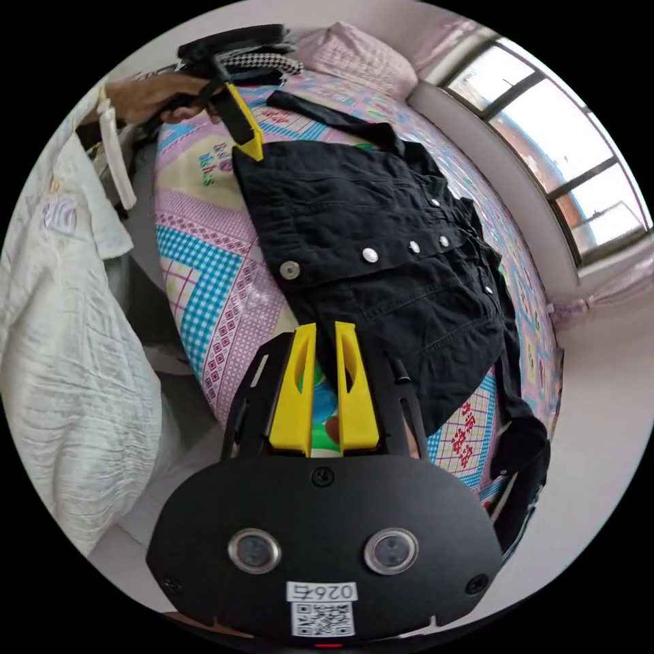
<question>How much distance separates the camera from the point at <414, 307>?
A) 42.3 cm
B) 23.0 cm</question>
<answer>B) 23.0 cm</answer>
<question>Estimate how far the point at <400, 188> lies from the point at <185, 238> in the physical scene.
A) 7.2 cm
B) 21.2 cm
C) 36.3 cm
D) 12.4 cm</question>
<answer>C) 36.3 cm</answer>
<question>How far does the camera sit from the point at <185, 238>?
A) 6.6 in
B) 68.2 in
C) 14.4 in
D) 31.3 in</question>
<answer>A) 6.6 in</answer>
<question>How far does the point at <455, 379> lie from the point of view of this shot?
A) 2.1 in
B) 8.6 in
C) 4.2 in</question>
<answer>B) 8.6 in</answer>
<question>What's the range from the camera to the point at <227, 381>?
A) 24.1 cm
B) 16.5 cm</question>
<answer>B) 16.5 cm</answer>
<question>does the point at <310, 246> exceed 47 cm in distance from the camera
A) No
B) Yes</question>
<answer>A) No</answer>
